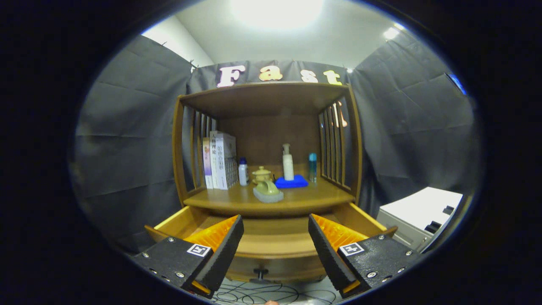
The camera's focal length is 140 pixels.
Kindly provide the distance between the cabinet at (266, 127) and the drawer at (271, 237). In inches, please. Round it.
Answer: Around 22 inches.
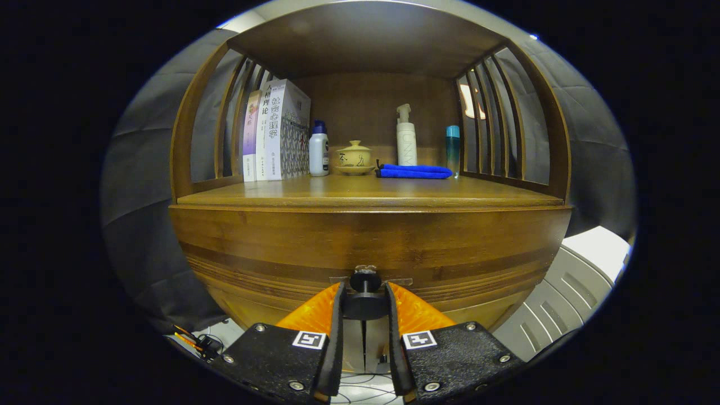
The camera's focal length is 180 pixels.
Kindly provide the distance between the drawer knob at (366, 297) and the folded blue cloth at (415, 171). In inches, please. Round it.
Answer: Around 11 inches.
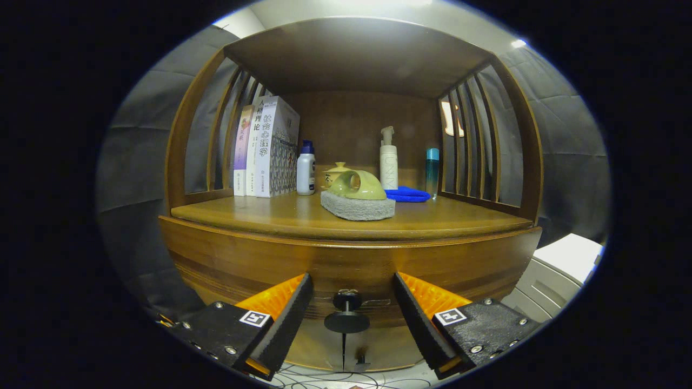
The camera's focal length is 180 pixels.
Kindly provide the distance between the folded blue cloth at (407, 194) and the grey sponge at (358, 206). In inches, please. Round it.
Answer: Around 7 inches.
